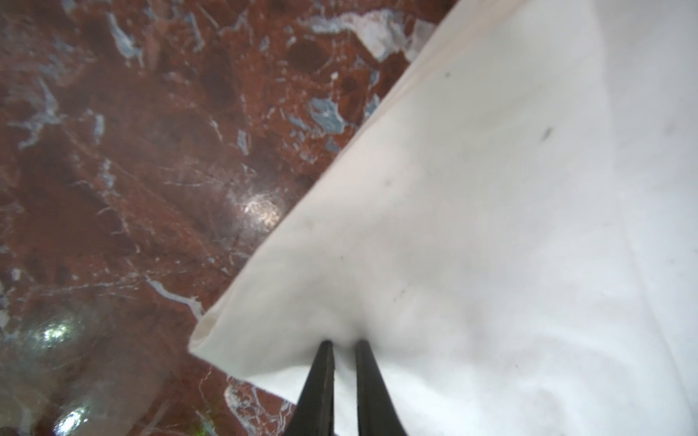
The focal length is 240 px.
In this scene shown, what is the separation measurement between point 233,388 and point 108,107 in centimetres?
10.6

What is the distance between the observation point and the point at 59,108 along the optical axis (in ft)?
0.230

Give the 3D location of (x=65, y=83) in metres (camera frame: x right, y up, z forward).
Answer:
(-0.078, 0.035, 0.068)

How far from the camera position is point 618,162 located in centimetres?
7.0

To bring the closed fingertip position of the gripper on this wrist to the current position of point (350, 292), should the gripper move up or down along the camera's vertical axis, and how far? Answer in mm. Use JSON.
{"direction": "up", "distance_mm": 26}

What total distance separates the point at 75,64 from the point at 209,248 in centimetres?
5.9

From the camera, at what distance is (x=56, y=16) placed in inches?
2.48

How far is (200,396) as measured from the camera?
0.107 m

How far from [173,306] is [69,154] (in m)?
0.056

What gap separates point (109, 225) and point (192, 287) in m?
0.032

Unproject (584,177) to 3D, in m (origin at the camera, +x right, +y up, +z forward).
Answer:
(0.069, 0.011, 0.072)

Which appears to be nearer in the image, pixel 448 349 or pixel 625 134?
pixel 625 134

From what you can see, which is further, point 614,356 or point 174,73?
point 614,356

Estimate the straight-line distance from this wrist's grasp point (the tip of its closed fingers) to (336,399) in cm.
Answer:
2.3

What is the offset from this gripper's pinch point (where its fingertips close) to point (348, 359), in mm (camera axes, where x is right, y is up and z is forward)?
(1, -1, 1)

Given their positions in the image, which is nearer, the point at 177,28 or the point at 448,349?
the point at 177,28

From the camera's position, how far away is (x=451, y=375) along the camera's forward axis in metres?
0.096

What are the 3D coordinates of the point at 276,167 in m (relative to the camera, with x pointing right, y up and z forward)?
(-0.022, 0.014, 0.075)

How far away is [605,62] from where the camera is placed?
0.210ft

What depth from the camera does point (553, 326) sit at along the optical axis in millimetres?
86

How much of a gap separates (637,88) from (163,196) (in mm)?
139

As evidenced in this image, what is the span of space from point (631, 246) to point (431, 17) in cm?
9.0

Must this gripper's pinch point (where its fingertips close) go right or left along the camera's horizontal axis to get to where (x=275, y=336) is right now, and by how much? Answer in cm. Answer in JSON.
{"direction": "left", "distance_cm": 2.6}

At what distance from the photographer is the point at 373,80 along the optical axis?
6.7 centimetres

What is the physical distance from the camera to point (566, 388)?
9.4 cm
